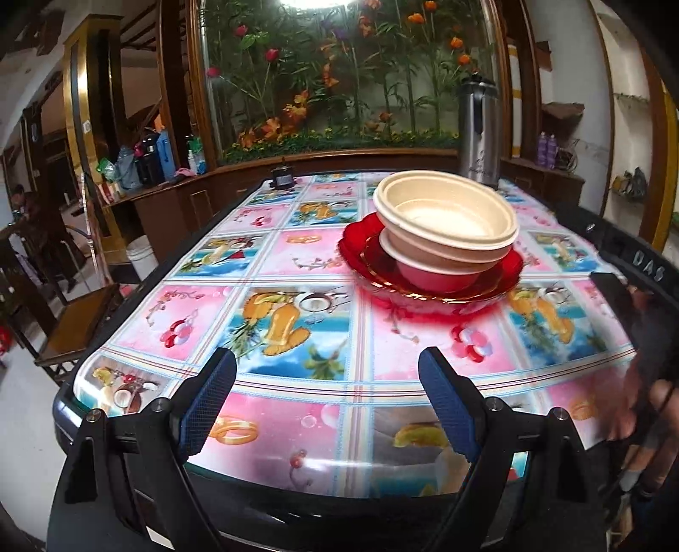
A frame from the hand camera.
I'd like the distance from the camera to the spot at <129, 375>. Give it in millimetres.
About 187 millimetres.
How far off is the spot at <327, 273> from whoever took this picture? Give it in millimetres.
About 318 millimetres.
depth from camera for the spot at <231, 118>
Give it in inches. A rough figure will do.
About 51 inches.
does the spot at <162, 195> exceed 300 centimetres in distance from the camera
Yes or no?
No.
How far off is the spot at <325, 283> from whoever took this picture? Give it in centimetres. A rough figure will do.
About 30 centimetres.
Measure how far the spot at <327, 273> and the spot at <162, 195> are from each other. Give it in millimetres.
About 1531 millimetres.
